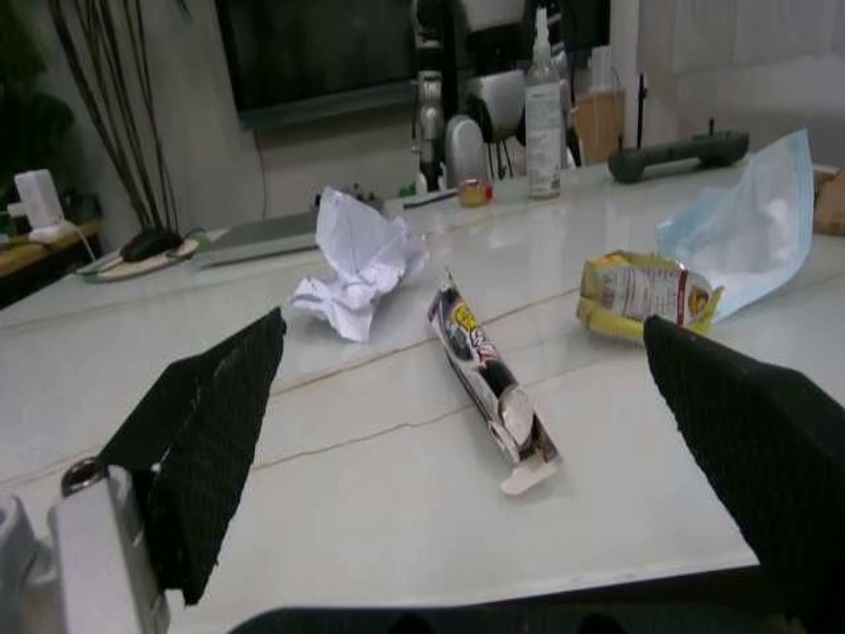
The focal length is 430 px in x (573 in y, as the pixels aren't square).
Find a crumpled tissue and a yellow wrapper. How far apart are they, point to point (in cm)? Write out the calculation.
Crumpled tissue: pixel (355, 260), depth ≈ 47.0 cm
Yellow wrapper: pixel (643, 289), depth ≈ 30.2 cm
Offset in the image plane ≈ 23.1 cm
Depth offset = 47.0 - 30.2 = 16.8 cm
Distance = √(offset in the image plane² + depth offset²) = √(23.1² + 16.8²) = 28.6 cm
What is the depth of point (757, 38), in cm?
138.6
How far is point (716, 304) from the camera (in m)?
0.302
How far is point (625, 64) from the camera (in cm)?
214.5
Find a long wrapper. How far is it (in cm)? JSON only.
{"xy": [485, 373], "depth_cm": 26.3}
